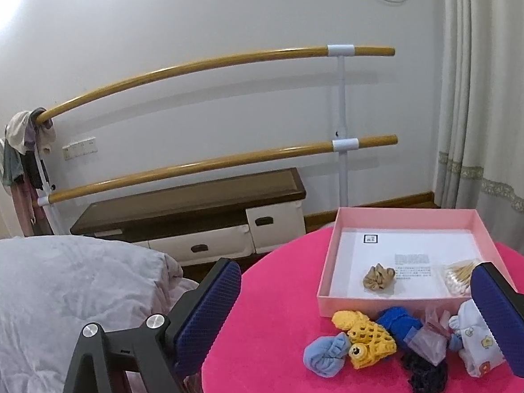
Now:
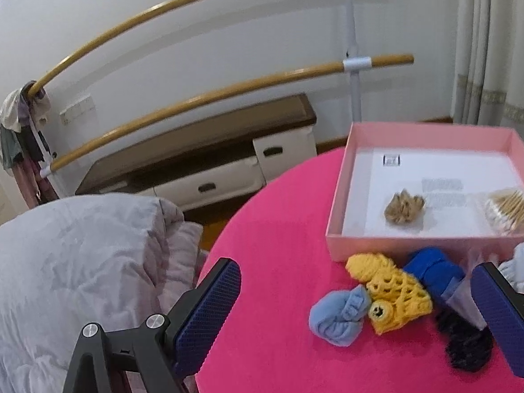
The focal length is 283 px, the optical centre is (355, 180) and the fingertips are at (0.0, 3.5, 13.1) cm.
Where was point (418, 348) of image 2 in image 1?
[387, 381]
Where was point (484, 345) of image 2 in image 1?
[440, 377]
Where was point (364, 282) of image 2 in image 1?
[346, 330]
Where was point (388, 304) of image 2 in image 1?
[363, 346]
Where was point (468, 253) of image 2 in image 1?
[425, 310]
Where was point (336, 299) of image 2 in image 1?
[324, 342]
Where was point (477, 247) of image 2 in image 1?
[434, 306]
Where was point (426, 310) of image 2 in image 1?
[392, 349]
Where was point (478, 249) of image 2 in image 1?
[434, 307]
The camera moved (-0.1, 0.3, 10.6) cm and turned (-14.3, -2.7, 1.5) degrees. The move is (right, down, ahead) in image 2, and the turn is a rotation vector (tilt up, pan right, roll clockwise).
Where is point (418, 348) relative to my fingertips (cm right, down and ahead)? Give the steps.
In image 1: (387, 381)
Lens distortion: too large to triangulate
Depth ≈ 26.2 cm
Right of the camera ≈ 6.9 cm
Down from the camera ≈ 18.2 cm
From the fingertips = (right, down, depth) - fingertips = (6.9, 18.2, 26.2) - (0.0, 3.5, 13.1) = (6.9, 14.7, 13.1) cm
If I closed now, would that point be between the fingertips? no
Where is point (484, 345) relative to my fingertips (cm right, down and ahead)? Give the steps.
In image 1: (440, 377)
Lens distortion: too large to triangulate
Depth ≈ 23.5 cm
Right of the camera ≈ 13.5 cm
Down from the camera ≈ 17.1 cm
From the fingertips = (right, down, depth) - fingertips = (13.5, 17.1, 23.5) - (0.0, 3.5, 13.1) = (13.5, 13.6, 10.4) cm
If I closed now, would that point be between the fingertips? no
